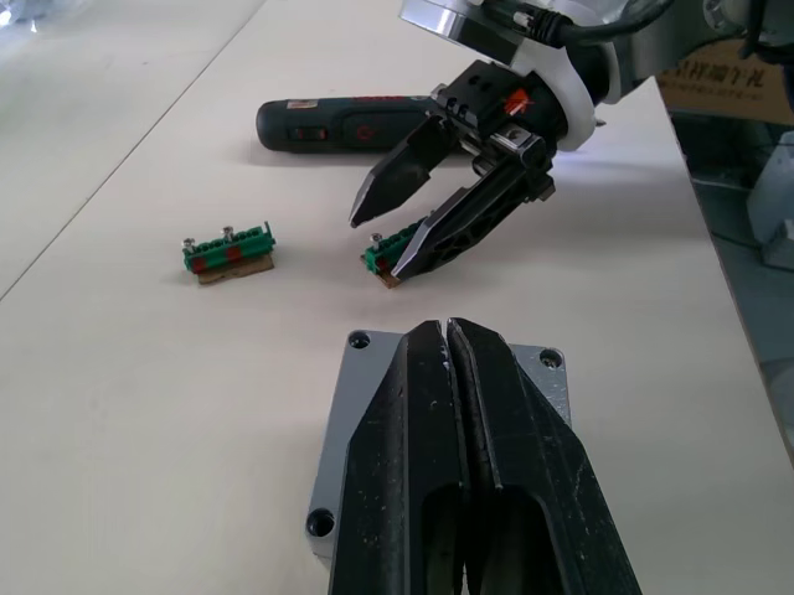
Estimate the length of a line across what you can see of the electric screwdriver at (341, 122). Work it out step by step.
True span ~ 3.4 cm
Opposite edges: (341, 98), (341, 151)
Span in the image = 151 - 98 = 53 px
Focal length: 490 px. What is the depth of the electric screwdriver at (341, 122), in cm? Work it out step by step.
Depth = focal length * true span / span in the image = 490 * 3.4 / 53 = 31.4 cm
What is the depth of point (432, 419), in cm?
6.6
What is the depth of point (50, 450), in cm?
20.8
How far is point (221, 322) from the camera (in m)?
0.251
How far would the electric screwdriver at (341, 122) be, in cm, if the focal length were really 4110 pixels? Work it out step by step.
Depth = focal length * true span / span in the image = 4110 * 3.4 / 53 = 263.7 cm
